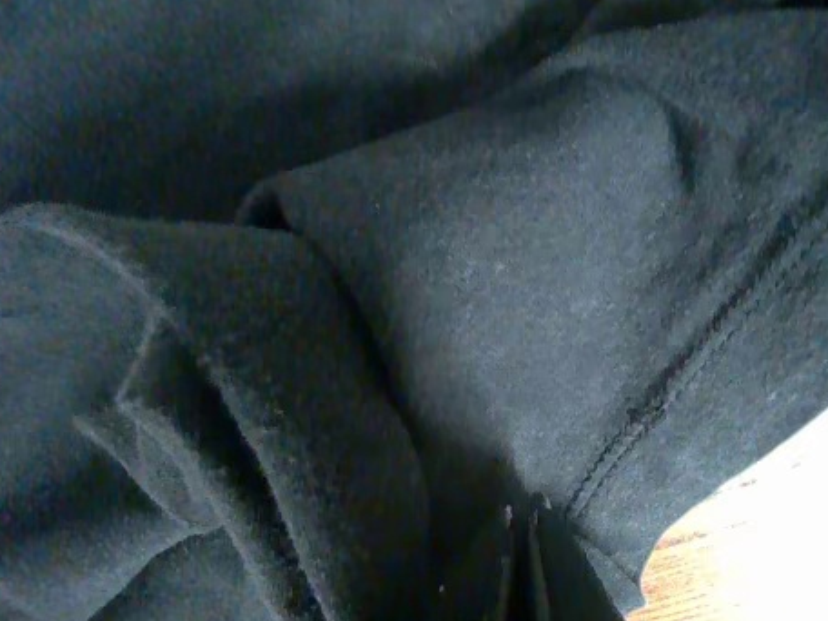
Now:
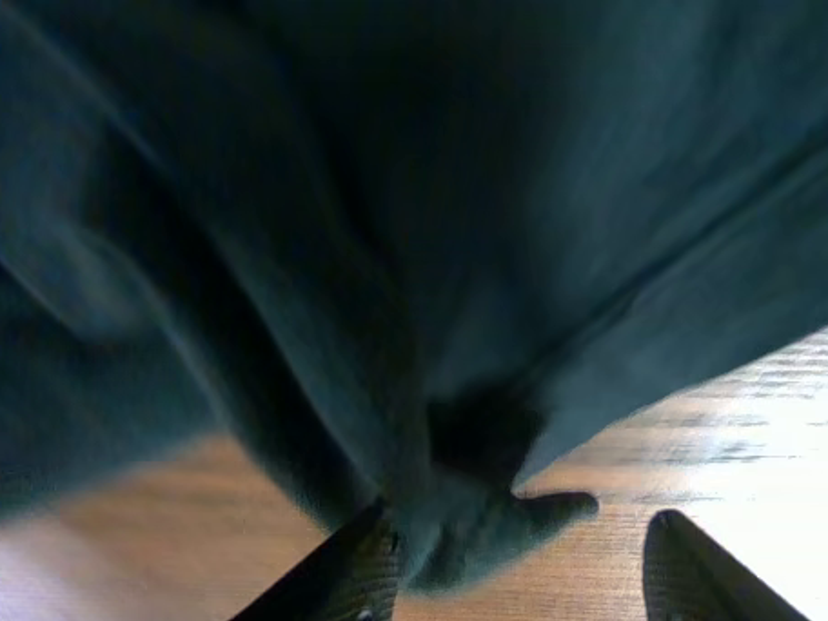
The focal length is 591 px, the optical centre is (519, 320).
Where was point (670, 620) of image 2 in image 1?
on the gripper
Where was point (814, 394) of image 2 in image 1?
out of view
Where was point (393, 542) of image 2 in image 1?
on the gripper
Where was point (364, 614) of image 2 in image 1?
on the gripper
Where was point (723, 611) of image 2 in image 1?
on the gripper
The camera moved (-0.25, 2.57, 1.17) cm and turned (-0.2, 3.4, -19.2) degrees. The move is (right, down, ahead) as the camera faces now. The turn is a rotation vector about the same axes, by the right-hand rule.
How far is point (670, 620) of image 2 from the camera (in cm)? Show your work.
In image 1: it moves with the camera, so can't triangulate
Depth ≈ 8.1 cm
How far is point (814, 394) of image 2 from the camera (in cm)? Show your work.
In image 1: out of view, so can't triangulate
Depth ≈ 13.0 cm
